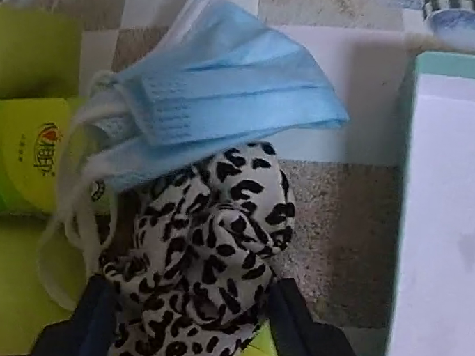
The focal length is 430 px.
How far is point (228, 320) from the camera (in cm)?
10.9
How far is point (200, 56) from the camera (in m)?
0.143
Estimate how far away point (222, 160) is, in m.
0.129
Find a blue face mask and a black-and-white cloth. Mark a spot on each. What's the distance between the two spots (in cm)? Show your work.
Blue face mask: at (223, 81), depth ≈ 13.8 cm
Black-and-white cloth: at (193, 279), depth ≈ 11.2 cm
Offset across the image ≈ 6.0 cm
Depth offset = 13.8 - 11.2 = 2.6 cm
Total distance = √(offset across the image² + depth offset²) = √(6.0² + 2.6²) = 6.5 cm
